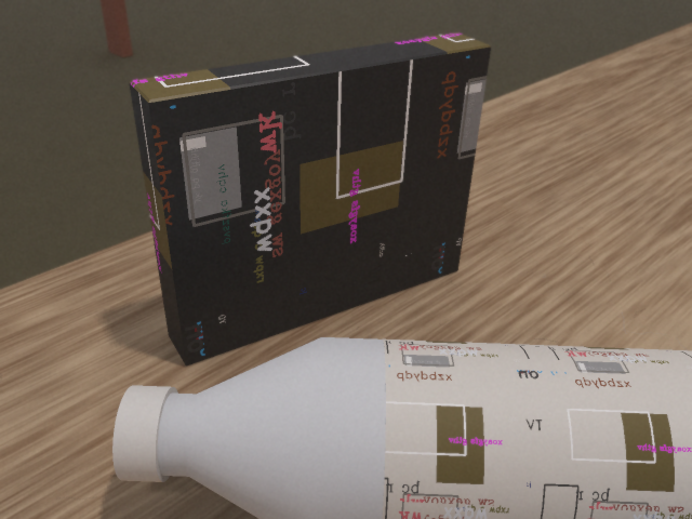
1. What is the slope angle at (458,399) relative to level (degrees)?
18
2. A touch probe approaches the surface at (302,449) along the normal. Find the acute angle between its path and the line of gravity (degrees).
50
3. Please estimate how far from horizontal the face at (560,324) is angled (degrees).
0
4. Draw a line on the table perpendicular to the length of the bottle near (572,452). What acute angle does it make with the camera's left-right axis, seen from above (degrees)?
90
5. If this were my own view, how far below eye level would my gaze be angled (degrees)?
34
